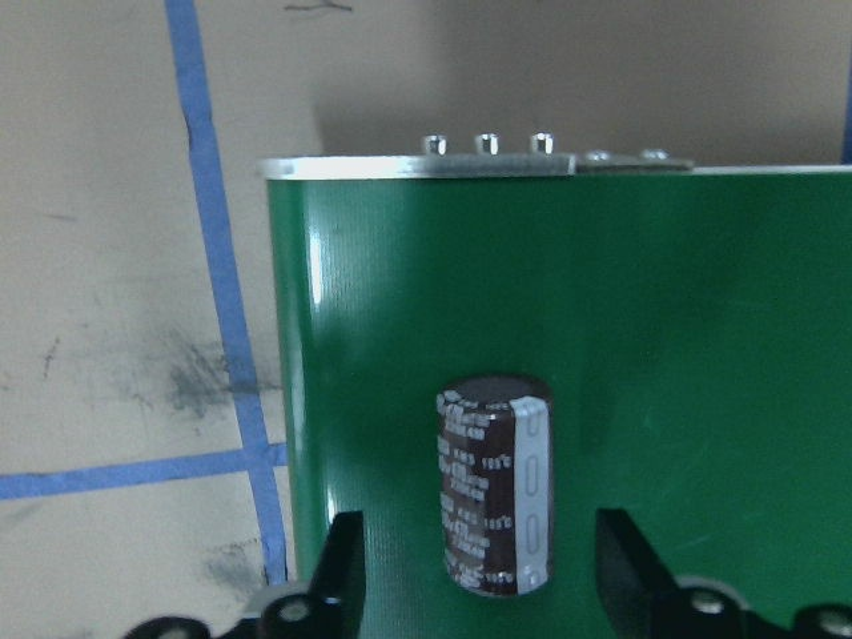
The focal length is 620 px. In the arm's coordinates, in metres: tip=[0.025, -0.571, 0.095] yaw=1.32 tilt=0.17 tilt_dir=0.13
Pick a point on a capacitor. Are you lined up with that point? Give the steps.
Capacitor: at (495, 438)
Where the gripper would land: (472, 522)
Gap right in the image ≈ 0.006 m
Gap up in the image ≈ 0.026 m
Image right, in the arm's axes = (cos(yaw), sin(yaw)) = (cos(1.32), sin(1.32)) = (0.248, 0.969)
Image up, in the arm's axes = (-sin(yaw), cos(yaw)) = (-0.969, 0.248)
Move = gap right * image right + gap up * image up = 0.006 * (0.248, 0.969) + 0.026 * (-0.969, 0.248) = (-0.024, 0.012) m
Goal = tip + move = (0.025, -0.571) + (-0.024, 0.012) = (0.001, -0.559) m
Length of the move = sqrt((-0.024)^2 + 0.012^2) = 0.027 m
Lined up (within 0.02 m)? 0.027 >= 0.02, so no
